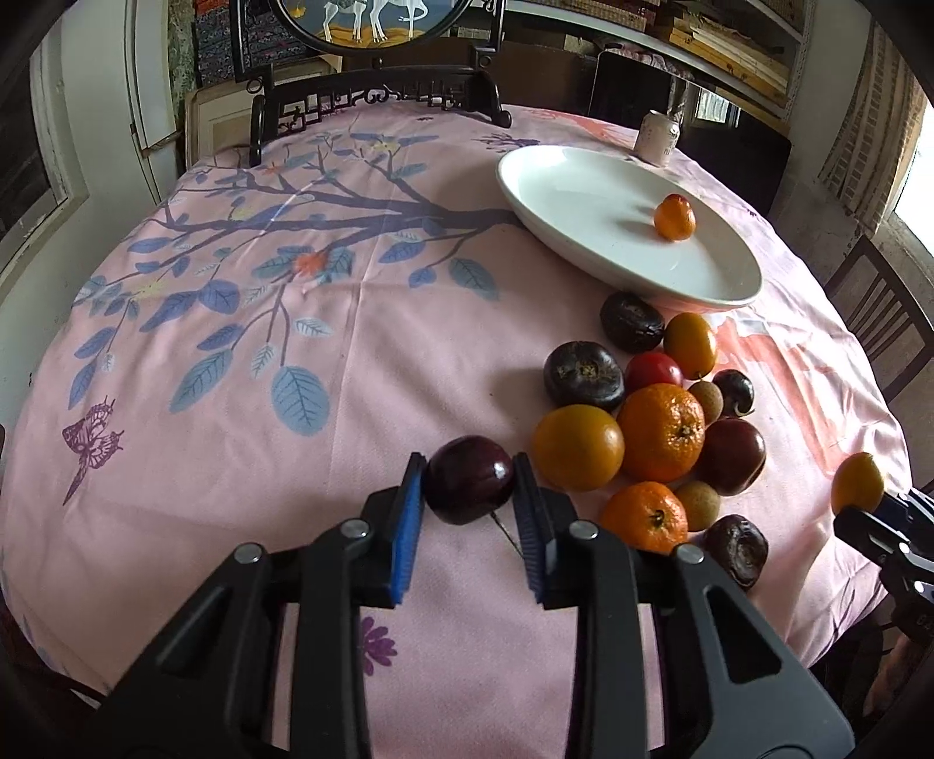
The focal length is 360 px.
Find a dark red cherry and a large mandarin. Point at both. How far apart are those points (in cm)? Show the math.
Dark red cherry: pixel (470, 478), depth ≈ 10.4 cm
Large mandarin: pixel (659, 432), depth ≈ 13.0 cm
Difference across the image ≈ 7.8 cm
Depth difference = 13.0 - 10.4 = 2.6 cm
Total distance = √(difference across the image² + depth difference²) = √(7.8² + 2.6²) = 8.2 cm
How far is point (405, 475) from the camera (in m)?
0.105
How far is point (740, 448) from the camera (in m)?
0.128
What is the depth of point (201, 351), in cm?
16.8
